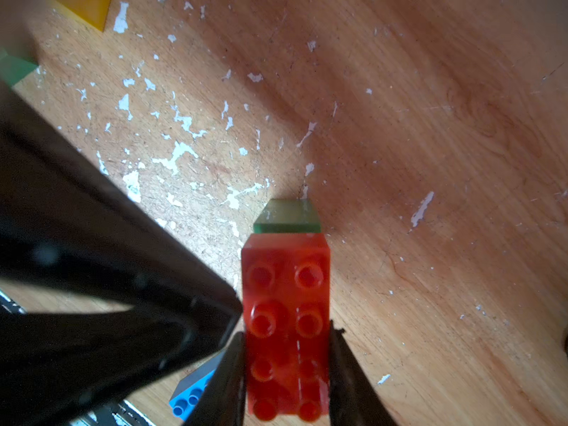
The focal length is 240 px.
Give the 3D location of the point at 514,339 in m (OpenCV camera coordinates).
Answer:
(0.187, 0.095, 0.190)

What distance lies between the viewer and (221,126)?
0.177 m

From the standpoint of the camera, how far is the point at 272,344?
0.085 metres

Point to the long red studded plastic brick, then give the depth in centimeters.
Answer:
(286, 287), 8.3 centimeters

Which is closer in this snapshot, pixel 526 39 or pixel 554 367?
pixel 526 39

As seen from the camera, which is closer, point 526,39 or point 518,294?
point 526,39

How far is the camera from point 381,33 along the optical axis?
161 mm

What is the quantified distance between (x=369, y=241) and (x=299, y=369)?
120 mm

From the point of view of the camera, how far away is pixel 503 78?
0.528ft

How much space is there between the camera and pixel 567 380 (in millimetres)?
194

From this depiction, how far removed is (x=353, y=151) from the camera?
17.4cm

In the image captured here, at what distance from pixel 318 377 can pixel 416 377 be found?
6.67 inches

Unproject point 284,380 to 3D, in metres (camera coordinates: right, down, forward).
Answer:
(0.000, 0.055, 0.086)

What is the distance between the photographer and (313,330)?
8.2cm

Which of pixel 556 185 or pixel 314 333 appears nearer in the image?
pixel 314 333

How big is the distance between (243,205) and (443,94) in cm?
16.2

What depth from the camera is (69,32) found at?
17.2cm

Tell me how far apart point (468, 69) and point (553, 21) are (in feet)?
0.193
